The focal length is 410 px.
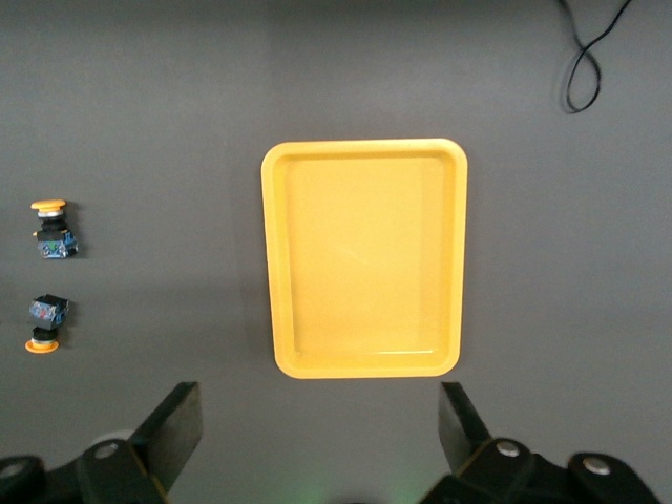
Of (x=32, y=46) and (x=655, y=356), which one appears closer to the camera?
(x=32, y=46)

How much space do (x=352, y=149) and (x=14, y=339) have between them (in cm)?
59.4

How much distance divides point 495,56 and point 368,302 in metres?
0.37

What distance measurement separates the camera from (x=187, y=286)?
1.954ft

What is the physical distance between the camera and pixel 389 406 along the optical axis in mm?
633

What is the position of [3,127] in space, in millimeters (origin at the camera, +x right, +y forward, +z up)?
(-457, 549, 172)

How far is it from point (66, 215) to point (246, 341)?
1.032 feet

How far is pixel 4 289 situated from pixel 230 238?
1.173ft

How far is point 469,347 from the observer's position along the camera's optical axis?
606mm

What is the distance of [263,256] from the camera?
0.58 m

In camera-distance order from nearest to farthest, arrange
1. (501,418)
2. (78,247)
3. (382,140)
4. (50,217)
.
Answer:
(382,140) < (50,217) < (78,247) < (501,418)

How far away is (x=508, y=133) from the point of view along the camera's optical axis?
53.4 cm

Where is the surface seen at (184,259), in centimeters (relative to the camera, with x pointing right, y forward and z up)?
(-22.4, 58.7, -0.9)

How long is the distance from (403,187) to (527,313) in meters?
0.26

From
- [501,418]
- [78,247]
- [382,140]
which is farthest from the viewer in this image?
[501,418]

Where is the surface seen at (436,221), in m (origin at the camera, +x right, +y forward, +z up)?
(0.134, 0.561, 0.045)

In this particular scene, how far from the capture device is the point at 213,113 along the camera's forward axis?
0.54 meters

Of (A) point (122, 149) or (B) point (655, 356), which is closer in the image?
(A) point (122, 149)

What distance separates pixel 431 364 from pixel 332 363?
144 mm

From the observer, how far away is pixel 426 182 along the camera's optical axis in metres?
0.55

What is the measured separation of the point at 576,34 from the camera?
0.51 metres

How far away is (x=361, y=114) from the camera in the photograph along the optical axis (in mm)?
534

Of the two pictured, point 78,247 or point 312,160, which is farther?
point 78,247
